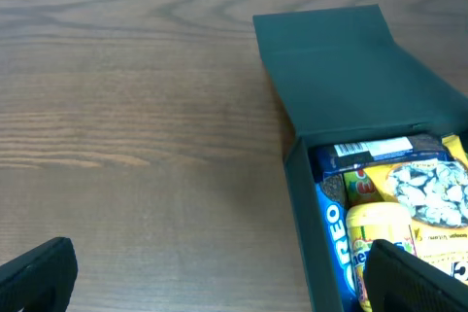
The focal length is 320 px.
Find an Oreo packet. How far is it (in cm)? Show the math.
Location: (344, 157)
Edges: (317, 162), (442, 145)
Size in the image = sqrt((442 - 317)**2 + (162 - 145)**2) = 126 px
True size ~ 13.1 cm
Distance from the camera = focal length * true size / size in the image = 320 * 13.1 / 126 = 33.3 cm
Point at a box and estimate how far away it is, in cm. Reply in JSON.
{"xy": [361, 93], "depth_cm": 36.9}
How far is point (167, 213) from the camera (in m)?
0.366
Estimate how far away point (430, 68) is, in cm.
44.6
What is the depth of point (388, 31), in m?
0.471
